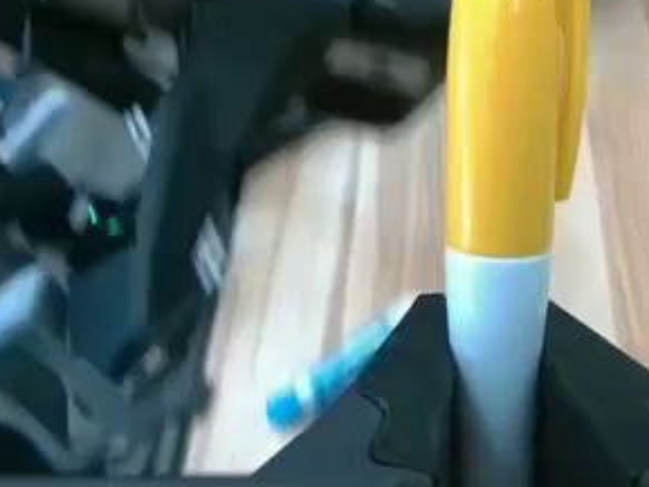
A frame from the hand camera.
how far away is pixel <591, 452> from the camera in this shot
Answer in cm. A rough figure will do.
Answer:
about 7 cm
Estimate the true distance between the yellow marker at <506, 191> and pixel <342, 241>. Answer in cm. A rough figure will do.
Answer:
about 42 cm
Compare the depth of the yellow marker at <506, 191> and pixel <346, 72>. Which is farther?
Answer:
pixel <346, 72>
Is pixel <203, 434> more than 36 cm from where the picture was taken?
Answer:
yep
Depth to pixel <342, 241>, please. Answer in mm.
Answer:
about 494 mm
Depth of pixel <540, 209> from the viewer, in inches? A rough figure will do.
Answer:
about 3 in
